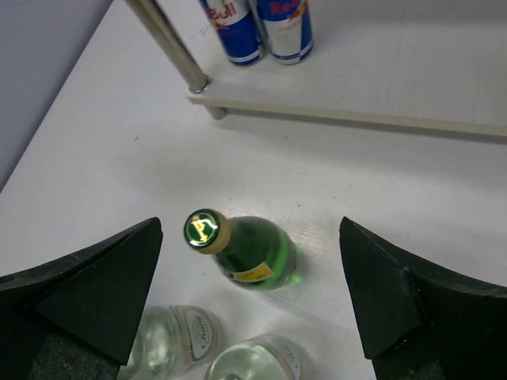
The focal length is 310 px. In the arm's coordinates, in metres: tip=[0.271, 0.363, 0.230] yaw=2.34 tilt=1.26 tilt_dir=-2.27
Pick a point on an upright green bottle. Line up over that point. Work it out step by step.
Upright green bottle: at (257, 253)
Where the gripper would land: (315, 272)
Gap right in the picture: about -0.025 m
Gap up in the picture: about 0.002 m
Picture right, in the arm's axes = (cos(yaw), sin(yaw)) = (cos(2.34), sin(2.34)) = (-0.696, 0.718)
Picture up, in the arm's axes = (-sin(yaw), cos(yaw)) = (-0.718, -0.696)
Move = gap right * picture right + gap up * picture up = -0.025 * (-0.696, 0.718) + 0.002 * (-0.718, -0.696) = (0.016, -0.019) m
Goal = tip + move = (0.271, 0.363) + (0.016, -0.019) = (0.287, 0.344) m
Distance to move = sqrt(0.016^2 + (-0.019)^2) = 0.025 m
Lined up before the move (within 0.02 m)? 0.025 >= 0.02, so no
